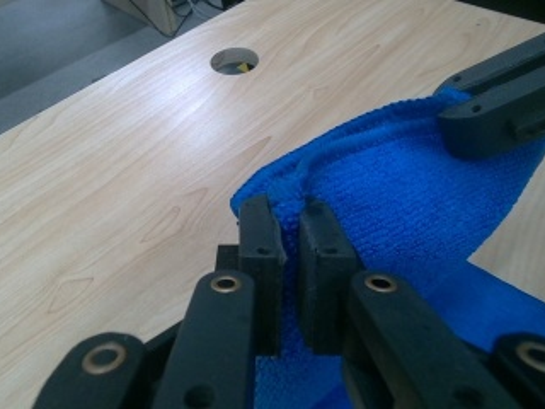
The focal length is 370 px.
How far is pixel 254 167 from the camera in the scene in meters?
0.28

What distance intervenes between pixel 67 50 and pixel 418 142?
1748 millimetres

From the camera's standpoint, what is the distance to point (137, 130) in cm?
31.2

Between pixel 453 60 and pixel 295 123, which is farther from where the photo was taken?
pixel 453 60

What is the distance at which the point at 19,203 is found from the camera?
10.36 inches

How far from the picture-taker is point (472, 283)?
222mm

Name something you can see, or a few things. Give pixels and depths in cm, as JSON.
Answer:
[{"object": "cloth", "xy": [402, 205], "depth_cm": 10.9}]

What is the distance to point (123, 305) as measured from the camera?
216 millimetres

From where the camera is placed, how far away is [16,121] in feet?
3.98

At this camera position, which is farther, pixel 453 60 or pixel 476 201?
pixel 453 60

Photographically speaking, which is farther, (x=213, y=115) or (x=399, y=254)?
(x=213, y=115)

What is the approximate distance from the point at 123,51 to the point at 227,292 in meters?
1.66

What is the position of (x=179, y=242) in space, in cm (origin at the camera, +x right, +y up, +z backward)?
(-6.2, -2.6, -24.3)

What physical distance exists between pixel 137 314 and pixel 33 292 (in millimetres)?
71

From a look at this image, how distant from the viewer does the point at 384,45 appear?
1.272ft

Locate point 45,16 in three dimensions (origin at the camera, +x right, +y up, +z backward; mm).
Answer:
(-1081, 896, -1663)

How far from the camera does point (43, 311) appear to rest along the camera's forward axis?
0.21 meters

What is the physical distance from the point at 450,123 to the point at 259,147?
0.18 metres
